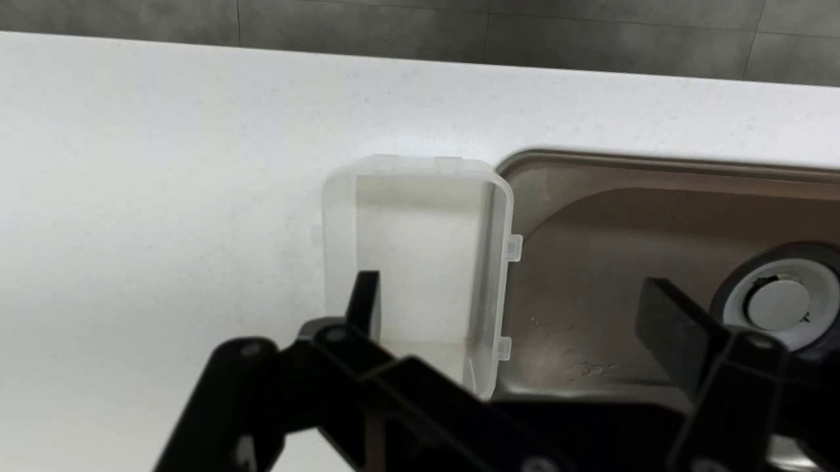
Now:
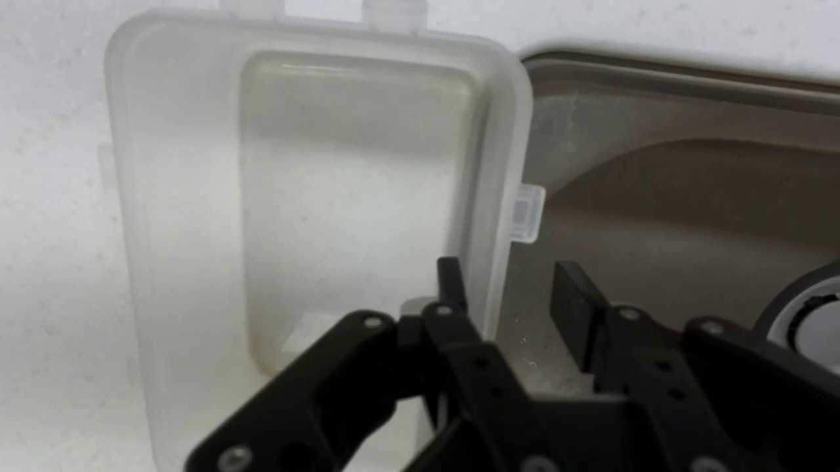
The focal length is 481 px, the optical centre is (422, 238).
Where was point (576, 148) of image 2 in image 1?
[550, 198]
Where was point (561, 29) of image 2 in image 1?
[533, 140]
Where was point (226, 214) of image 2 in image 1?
[350, 247]
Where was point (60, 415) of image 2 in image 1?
hidden
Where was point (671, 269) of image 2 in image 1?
[642, 262]
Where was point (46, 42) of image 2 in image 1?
[252, 160]
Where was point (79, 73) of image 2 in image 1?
[269, 175]
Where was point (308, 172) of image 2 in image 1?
[395, 221]
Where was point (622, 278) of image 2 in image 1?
[606, 270]
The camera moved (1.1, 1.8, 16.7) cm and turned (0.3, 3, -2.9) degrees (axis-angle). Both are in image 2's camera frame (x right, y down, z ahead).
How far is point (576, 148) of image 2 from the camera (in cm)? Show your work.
Match in image 1: (550, 198)
Lens distortion: small
Without the rotation = (550, 198) rotated by (-0.3, -3, 2.9) degrees = (525, 207)
Shift in y = 207 - 148 = 59 px
Pixels from centre = 207 - 238 = -31 px
Depth = (focal length * move down - pixels from centre * move ahead) / shift = (481 * 1.8 - (-31) * 16.7) / 59 = (865.8 - (-517.7)) / 59 = 1383.5 / 59 = 23.4 cm
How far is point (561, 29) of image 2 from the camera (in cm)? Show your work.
Match in image 1: (533, 140)
Lens distortion: small
Without the rotation = (533, 140) rotated by (-0.3, -3, 2.9) degrees = (511, 149)
Shift in y = 149 - 29 = 120 px
Pixels from centre = 149 - 238 = -89 px
Depth = (focal length * move down - pixels from centre * move ahead) / shift = (481 * 1.8 - (-89) * 16.7) / 120 = (865.8 - (-1486.3)) / 120 = 2352.1 / 120 = 19.6 cm
